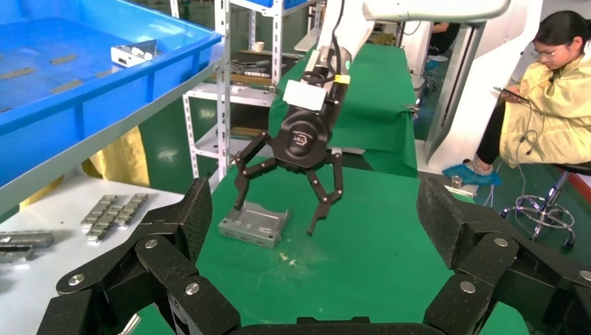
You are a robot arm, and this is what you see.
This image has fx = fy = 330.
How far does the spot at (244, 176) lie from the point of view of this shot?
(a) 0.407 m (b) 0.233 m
a
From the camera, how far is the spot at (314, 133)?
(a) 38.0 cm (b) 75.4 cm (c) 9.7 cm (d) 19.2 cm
a
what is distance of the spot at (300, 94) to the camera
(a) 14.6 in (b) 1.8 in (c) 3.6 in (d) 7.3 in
a
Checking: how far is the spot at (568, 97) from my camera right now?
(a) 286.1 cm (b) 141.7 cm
b
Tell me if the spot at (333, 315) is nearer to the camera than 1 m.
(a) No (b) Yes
b
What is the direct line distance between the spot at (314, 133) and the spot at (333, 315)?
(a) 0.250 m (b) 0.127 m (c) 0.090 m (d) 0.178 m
a
